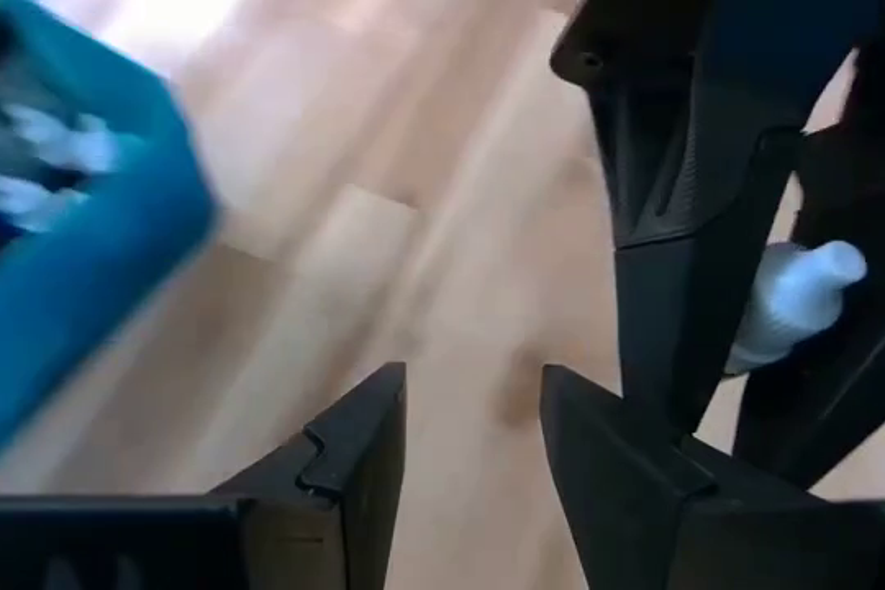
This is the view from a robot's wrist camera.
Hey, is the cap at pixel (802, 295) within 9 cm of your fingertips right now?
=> Yes.
